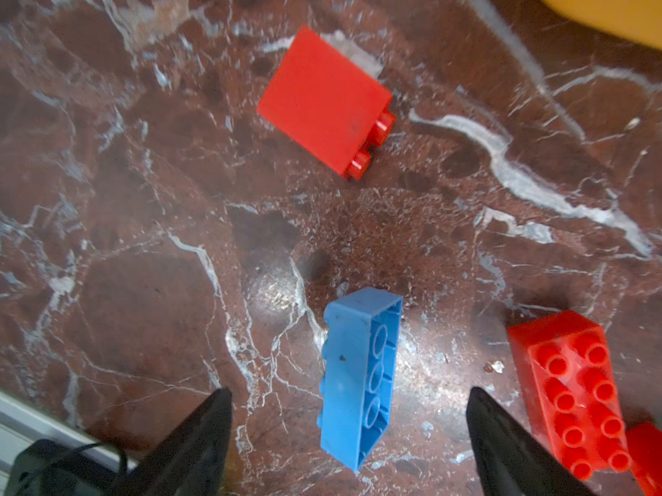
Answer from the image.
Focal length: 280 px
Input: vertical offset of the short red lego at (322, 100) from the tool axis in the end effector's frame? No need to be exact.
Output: Nudge it 0.09 m up.
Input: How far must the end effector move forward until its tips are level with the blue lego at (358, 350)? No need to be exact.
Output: Estimated 0.02 m.
